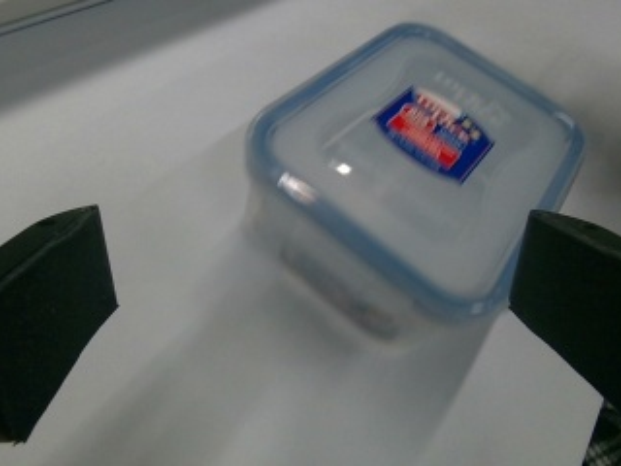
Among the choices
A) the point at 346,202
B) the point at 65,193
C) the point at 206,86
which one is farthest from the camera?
the point at 206,86

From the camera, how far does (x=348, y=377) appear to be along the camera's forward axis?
0.147 metres

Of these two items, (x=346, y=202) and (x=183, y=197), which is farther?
(x=183, y=197)

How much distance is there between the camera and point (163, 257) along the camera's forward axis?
15.2 cm

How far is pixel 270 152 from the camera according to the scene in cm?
12.5

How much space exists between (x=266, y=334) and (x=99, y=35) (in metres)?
0.174

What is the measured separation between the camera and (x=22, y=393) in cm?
6.1

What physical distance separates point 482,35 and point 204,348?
296 millimetres

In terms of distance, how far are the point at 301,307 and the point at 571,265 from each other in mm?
94

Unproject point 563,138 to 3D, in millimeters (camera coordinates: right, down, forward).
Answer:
(98, -37, 170)

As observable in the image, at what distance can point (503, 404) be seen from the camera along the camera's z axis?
0.521 feet

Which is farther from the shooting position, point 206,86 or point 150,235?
point 206,86

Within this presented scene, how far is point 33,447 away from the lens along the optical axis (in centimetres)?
11.0

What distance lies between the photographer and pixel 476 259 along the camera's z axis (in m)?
0.124

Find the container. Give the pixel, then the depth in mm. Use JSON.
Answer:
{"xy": [414, 166], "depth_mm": 136}

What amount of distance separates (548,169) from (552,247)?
8.5cm

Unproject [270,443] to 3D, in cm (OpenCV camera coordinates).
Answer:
(-1.2, 6.5, 12.9)

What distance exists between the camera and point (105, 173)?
16.5cm
